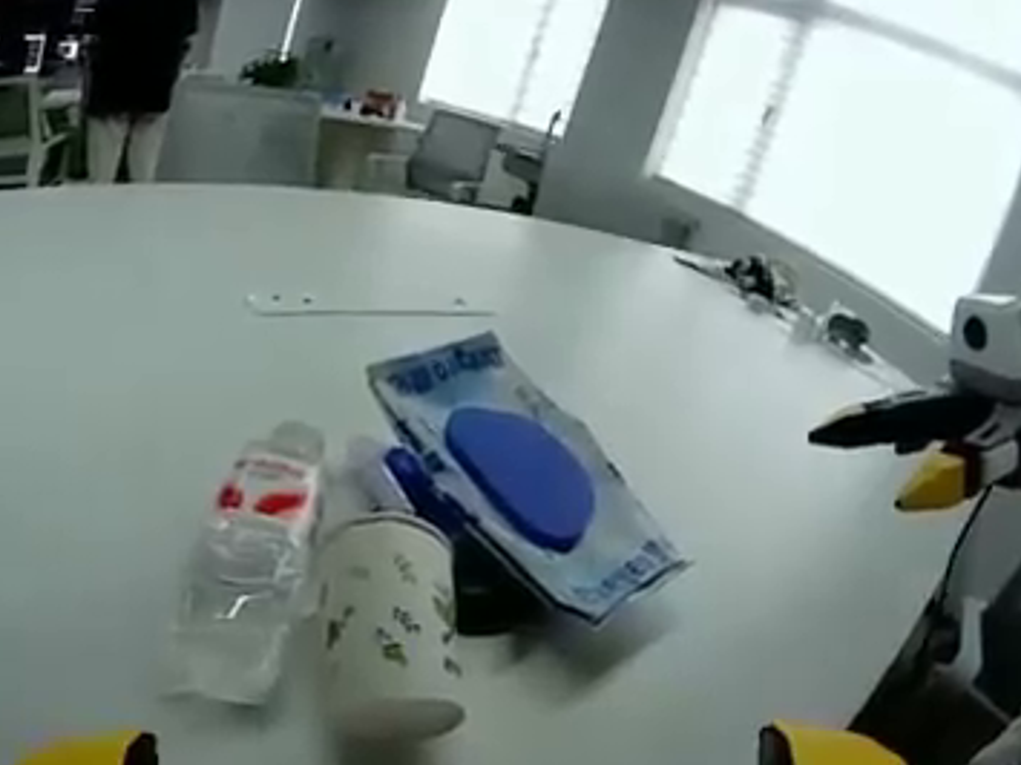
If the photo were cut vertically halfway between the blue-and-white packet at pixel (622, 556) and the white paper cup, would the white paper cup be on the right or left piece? left
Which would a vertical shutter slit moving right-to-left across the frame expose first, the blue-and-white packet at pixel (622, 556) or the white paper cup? the blue-and-white packet
